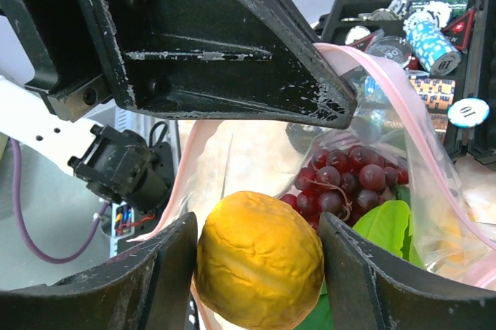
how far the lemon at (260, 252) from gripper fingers 3.6cm
